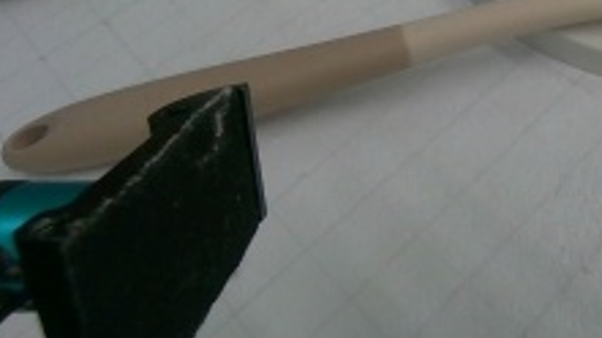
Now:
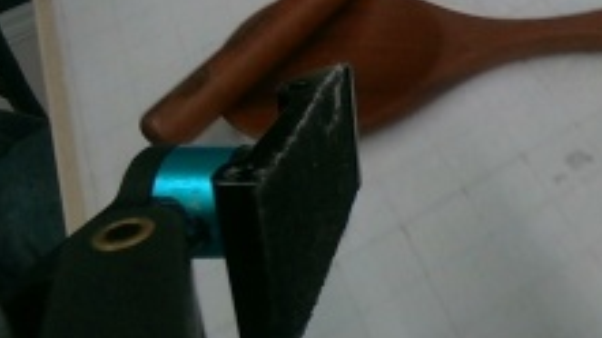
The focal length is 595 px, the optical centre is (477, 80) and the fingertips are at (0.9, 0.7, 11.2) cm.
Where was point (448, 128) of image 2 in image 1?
out of view
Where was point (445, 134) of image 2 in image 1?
out of view
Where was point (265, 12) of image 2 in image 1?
out of view
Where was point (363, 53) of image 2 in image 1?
out of view
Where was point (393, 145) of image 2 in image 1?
out of view
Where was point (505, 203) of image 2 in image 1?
out of view
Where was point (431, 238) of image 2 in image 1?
[129, 23]
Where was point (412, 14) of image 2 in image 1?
out of view
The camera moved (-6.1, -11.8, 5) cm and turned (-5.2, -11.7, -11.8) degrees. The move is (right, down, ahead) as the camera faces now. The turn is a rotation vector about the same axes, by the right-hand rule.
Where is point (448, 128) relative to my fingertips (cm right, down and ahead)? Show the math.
Same point in image 1: out of view, so can't triangulate
Estimated depth ≈ 21.9 cm
Right of the camera = (x − centre x) × depth ÷ focal length = (448 − 477) × 21.9 ÷ 595 = -1.1 cm
Down from the camera = (y − centre y) × depth ÷ focal length = (128 − 80) × 21.9 ÷ 595 = 1.8 cm
From the fingertips = (right, down, depth) − fingertips = (-1.1, 1.8, 21.9) − (0.9, 0.7, 11.2) = (-2.0, 1.1, 10.7) cm
Would closing now pinch that exact spot? no
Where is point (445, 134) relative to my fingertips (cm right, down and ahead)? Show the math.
Same point in image 1: out of view, so can't triangulate
Estimated depth ≈ 21.8 cm
Right of the camera = (x − centre x) × depth ÷ focal length = (445 − 477) × 21.8 ÷ 595 = -1.2 cm
Down from the camera = (y − centre y) × depth ÷ focal length = (134 − 80) × 21.8 ÷ 595 = 2.0 cm
From the fingertips = (right, down, depth) − fingertips = (-1.2, 2.0, 21.8) − (0.9, 0.7, 11.2) = (-2.1, 1.3, 10.6) cm
Would closing now pinch that exact spot? no
